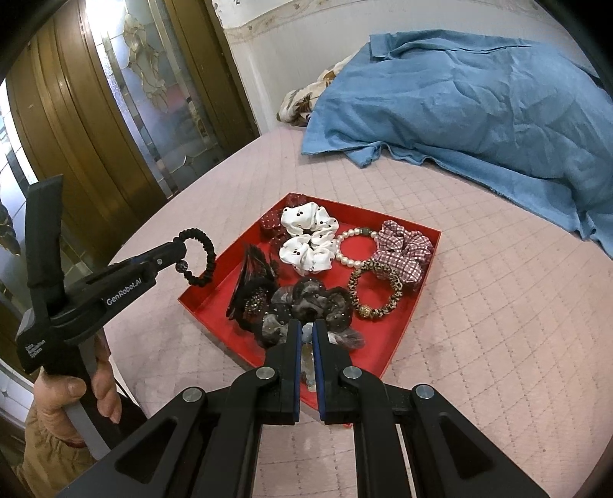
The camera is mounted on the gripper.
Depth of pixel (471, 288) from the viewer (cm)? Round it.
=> It's about 23 cm away.
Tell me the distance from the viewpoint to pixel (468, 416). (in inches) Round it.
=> Maybe 6 in.
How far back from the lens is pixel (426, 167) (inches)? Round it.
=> About 16 in from the camera.
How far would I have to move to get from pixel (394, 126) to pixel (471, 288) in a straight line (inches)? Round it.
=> Straight line: 15 in.
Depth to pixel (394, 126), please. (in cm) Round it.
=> The camera is 43 cm from pixel (394, 126).
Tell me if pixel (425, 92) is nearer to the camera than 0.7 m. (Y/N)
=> Y
